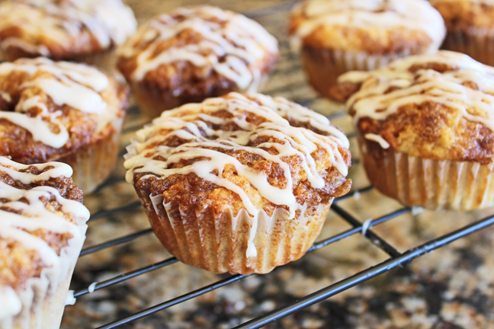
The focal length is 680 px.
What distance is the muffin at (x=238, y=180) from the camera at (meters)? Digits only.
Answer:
0.221
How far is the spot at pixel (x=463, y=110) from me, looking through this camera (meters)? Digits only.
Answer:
0.249
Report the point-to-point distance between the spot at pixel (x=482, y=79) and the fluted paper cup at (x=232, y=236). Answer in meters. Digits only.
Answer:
0.116
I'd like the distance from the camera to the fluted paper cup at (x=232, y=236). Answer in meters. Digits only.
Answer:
0.228
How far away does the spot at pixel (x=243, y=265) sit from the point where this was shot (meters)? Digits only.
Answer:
0.239
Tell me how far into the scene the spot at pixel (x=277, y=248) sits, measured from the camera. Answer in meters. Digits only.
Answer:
0.240
